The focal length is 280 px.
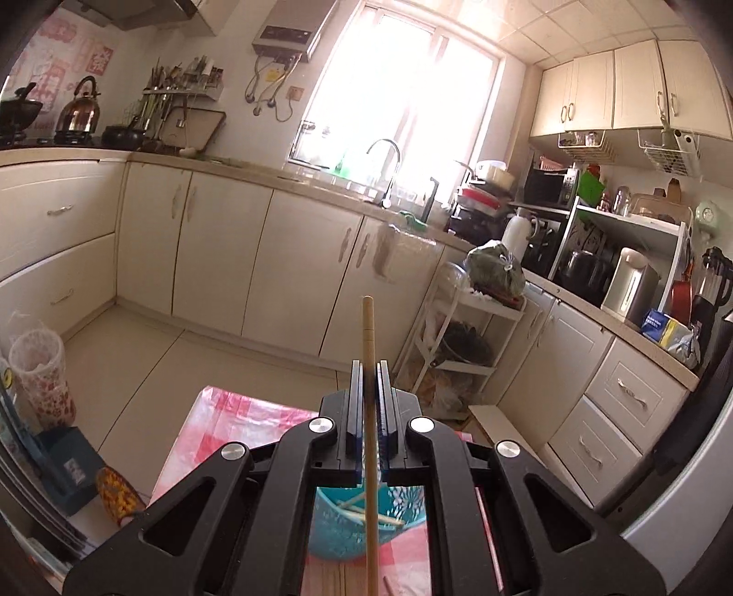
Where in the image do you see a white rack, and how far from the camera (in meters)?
(467, 367), 1.095 meters

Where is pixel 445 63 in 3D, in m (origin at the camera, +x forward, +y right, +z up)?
(1.352, 0.543, 1.582)

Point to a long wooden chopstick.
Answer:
(369,330)

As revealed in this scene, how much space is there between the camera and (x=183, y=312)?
3.665 feet

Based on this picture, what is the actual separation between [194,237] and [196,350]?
494 mm

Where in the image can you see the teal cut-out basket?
(347, 527)

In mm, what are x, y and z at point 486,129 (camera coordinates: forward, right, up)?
(1476, 797, 1099)

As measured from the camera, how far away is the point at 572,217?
41.43 inches

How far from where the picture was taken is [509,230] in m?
1.25

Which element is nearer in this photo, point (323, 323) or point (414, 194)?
point (323, 323)

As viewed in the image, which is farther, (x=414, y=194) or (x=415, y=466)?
(x=414, y=194)

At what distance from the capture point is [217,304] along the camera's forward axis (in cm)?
112.8

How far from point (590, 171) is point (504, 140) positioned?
65.1 cm

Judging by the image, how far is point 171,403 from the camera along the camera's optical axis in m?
0.78

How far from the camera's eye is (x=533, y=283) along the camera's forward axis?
105.9cm

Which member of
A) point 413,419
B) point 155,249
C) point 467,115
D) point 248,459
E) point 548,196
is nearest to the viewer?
point 248,459

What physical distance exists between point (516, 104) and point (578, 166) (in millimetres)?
683

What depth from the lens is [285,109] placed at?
130.7 centimetres

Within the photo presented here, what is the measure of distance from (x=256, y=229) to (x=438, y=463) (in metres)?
1.12

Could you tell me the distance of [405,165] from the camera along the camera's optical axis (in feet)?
5.15
